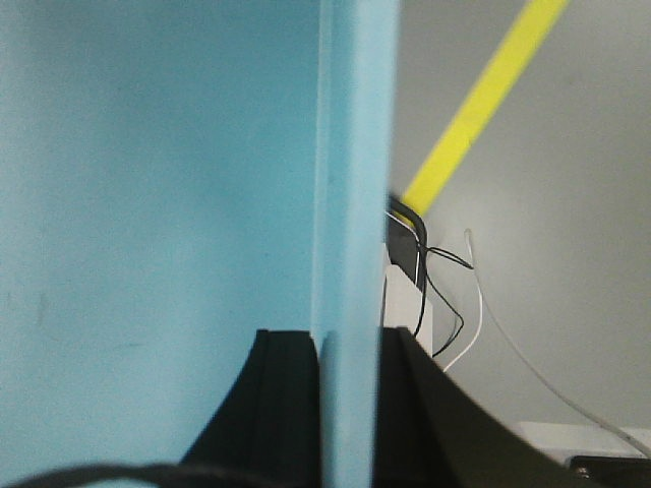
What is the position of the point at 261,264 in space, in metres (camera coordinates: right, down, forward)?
(-0.023, 0.014, 0.178)

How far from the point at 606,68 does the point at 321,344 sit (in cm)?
116.7

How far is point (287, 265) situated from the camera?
0.192 meters

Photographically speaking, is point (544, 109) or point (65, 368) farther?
point (544, 109)

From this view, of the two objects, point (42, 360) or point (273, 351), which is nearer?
point (273, 351)

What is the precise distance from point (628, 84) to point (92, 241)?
1.167 metres

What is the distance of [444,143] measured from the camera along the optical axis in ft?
3.360

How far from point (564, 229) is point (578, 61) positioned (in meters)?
0.342

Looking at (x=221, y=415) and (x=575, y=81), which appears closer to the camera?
(x=221, y=415)

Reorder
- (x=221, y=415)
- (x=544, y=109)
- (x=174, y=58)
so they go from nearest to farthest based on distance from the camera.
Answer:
(x=221, y=415)
(x=174, y=58)
(x=544, y=109)

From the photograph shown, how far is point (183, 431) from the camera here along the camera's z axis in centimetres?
19.3

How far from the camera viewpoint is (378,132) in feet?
0.276

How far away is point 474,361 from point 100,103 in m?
1.056

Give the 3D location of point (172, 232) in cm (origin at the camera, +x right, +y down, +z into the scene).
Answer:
(-5.1, 0.2, 16.8)

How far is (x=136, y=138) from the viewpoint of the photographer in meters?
0.164

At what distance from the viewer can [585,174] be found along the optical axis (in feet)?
3.366

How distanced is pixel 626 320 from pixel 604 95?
1.569 ft

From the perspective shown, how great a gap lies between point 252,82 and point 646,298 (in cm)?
84.6

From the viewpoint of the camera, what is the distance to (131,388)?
0.171m

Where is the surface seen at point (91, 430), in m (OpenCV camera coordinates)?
(-0.081, 0.071, 0.174)

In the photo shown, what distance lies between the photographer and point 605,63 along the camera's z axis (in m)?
1.055

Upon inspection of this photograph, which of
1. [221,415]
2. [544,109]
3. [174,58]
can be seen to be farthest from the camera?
[544,109]

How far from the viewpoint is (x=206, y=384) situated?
0.603ft
